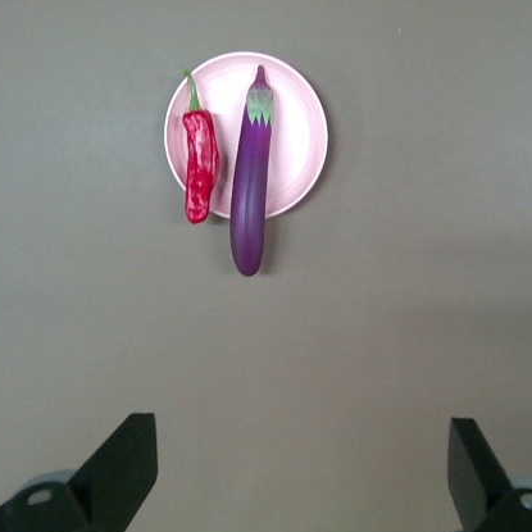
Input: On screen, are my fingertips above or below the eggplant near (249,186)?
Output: Below
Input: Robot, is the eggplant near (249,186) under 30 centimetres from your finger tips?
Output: Nope
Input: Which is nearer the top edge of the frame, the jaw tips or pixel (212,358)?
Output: Pixel (212,358)
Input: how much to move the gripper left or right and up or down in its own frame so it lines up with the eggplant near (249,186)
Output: Left: 8.9 centimetres, up: 11.0 centimetres
